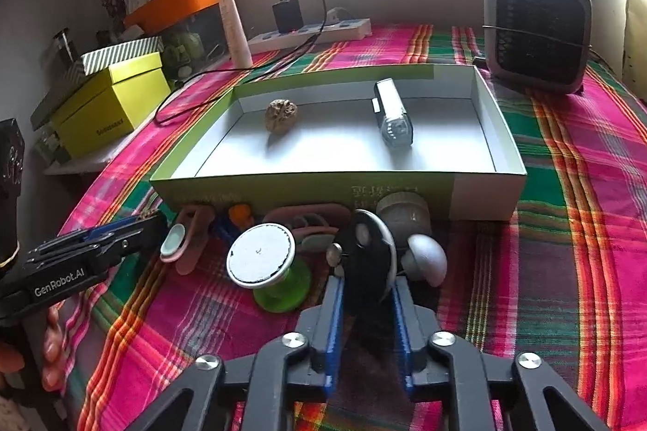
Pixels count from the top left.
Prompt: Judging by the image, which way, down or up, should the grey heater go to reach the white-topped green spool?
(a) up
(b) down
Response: (b) down

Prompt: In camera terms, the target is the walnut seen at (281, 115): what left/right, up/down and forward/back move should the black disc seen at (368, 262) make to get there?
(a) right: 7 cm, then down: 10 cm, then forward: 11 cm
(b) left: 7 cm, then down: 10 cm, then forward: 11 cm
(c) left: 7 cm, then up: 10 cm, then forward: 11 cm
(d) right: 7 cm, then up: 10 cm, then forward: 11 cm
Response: (c) left: 7 cm, then up: 10 cm, then forward: 11 cm

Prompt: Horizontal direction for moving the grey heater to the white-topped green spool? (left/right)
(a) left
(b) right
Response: (a) left

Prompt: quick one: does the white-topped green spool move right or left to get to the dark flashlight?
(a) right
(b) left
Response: (a) right

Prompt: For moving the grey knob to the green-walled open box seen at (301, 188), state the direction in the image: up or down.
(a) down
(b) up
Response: (b) up

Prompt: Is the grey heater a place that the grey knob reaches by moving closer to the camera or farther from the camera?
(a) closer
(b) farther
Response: (b) farther

